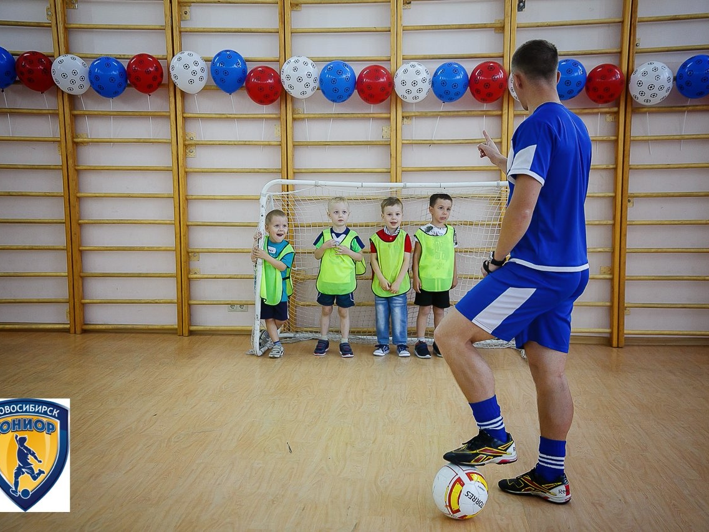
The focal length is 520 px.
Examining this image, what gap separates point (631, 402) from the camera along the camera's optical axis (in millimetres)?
3126

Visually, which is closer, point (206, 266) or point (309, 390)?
point (309, 390)

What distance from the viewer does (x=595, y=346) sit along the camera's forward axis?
15.0ft

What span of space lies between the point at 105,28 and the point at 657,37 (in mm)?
4795

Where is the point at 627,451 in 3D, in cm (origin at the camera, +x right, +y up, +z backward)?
(129, -88, -245)

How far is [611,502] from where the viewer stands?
78.7 inches

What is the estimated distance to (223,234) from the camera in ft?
16.1

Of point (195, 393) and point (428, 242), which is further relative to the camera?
point (428, 242)

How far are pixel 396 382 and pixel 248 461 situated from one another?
141 cm

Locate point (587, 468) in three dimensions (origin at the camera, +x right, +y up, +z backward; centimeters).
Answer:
(103, -89, -229)

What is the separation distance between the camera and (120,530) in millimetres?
1842

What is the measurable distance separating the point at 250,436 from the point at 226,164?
115 inches

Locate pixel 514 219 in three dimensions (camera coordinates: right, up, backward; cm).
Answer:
(56, 16, -180)

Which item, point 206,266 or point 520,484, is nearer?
point 520,484

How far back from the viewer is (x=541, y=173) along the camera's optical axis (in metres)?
1.76

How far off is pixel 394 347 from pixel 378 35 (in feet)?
9.07

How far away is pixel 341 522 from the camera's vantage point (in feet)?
6.20

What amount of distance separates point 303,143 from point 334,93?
1.91 ft

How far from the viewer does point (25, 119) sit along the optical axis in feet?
15.9

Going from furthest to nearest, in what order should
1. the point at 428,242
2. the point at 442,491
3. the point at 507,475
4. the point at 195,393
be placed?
1. the point at 428,242
2. the point at 195,393
3. the point at 507,475
4. the point at 442,491

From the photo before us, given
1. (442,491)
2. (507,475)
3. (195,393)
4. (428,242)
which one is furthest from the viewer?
(428,242)

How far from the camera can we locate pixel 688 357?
4151mm

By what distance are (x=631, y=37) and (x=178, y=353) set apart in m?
4.56
